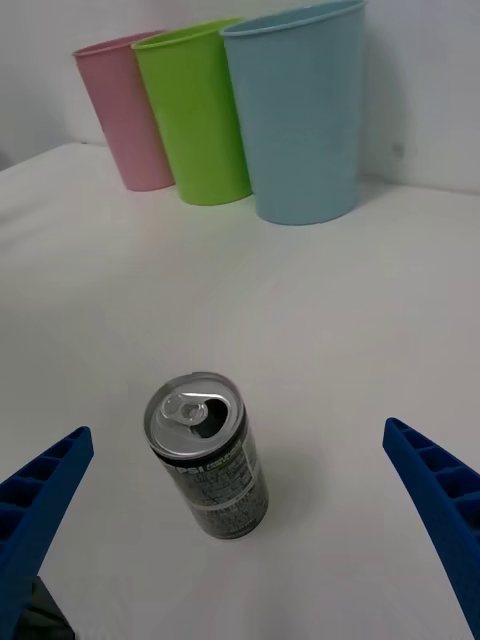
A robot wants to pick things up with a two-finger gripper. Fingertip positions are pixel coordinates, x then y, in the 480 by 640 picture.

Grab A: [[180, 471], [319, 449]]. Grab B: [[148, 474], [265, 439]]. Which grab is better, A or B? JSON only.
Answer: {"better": "B", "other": "finger_hits_object"}

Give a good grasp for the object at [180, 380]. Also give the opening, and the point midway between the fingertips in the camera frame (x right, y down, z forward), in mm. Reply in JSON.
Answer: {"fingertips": [[141, 472], [266, 414]], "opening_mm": 74, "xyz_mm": [-17, 66, 216]}

